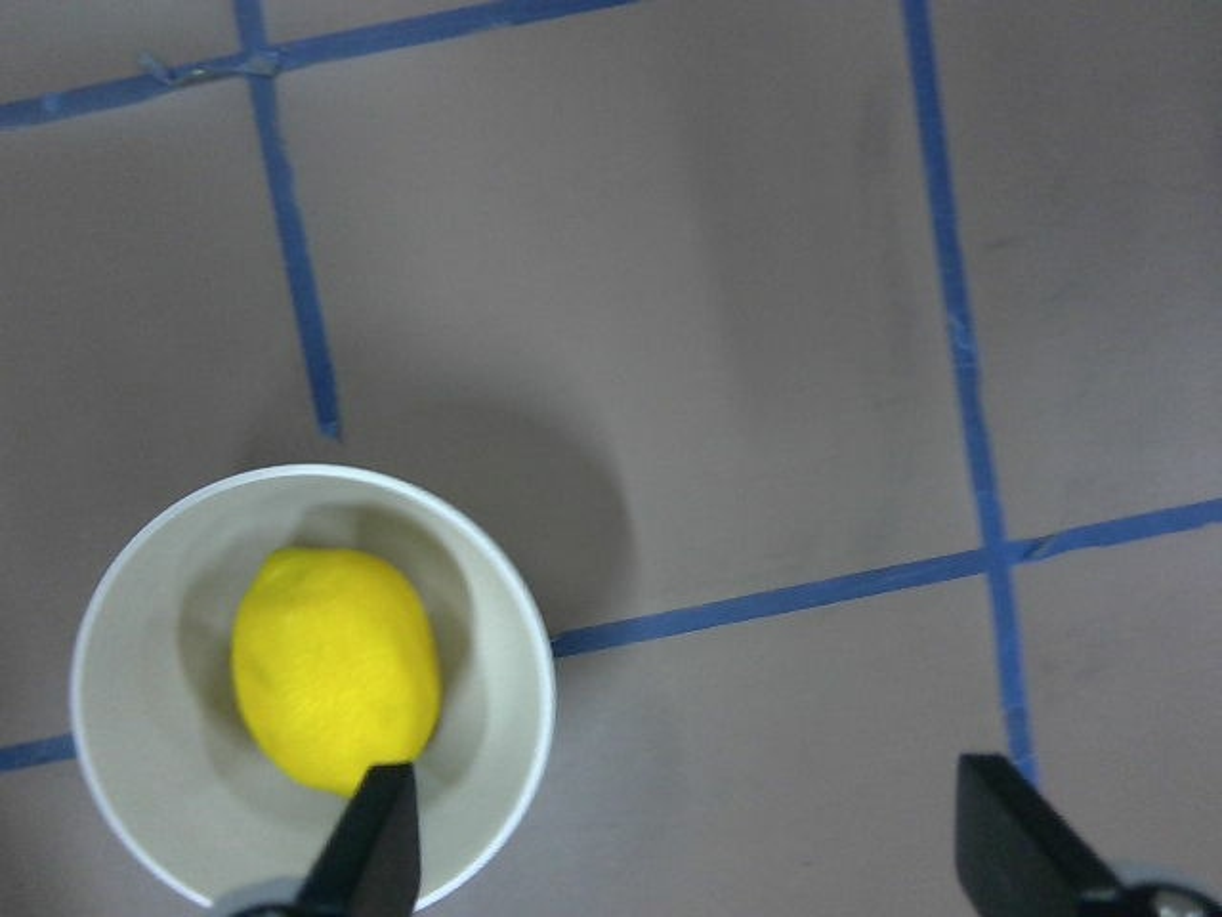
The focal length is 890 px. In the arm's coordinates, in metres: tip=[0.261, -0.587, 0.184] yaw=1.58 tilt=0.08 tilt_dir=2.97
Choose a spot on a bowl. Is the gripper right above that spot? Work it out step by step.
Bowl: pixel (180, 778)
Where the gripper would land: (640, 591)
Gap right in the image ≈ -0.161 m
Gap up in the image ≈ -0.054 m
Image right, in the arm's axes = (cos(yaw), sin(yaw)) = (cos(1.58), sin(1.58)) = (-0.009, 1.000)
Image up, in the arm's axes = (-sin(yaw), cos(yaw)) = (-1.000, -0.009)
Move = gap right × image right + gap up × image up = -0.161 × (-0.009, 1.000) + (-0.054) × (-1.000, -0.009) = (0.055, -0.161) m
New position = tip + move = (0.261, -0.587) + (0.055, -0.161) = (0.316, -0.748) m
Distance to move = √(0.055² + (-0.161)²) = 0.170 m
Lined up (within 0.02 m)? 0.170 ≥ 0.02, so no
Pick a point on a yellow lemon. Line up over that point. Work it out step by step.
Yellow lemon: pixel (333, 658)
Where the gripper would land: (640, 591)
Gap right in the image ≈ -0.102 m
Gap up in the image ≈ -0.008 m
Image right, in the arm's axes = (cos(yaw), sin(yaw)) = (cos(1.58), sin(1.58)) = (-0.009, 1.000)
Image up, in the arm's axes = (-sin(yaw), cos(yaw)) = (-1.000, -0.009)
Move = gap right × image right + gap up × image up = -0.102 × (-0.009, 1.000) + (-0.008) × (-1.000, -0.009) = (0.009, -0.102) m
New position = tip + move = (0.261, -0.587) + (0.009, -0.102) = (0.270, -0.689) m
Distance to move = √(0.009² + (-0.102)²) = 0.102 m
Already lined up (within 0.02 m)? 0.102 ≥ 0.02, so no
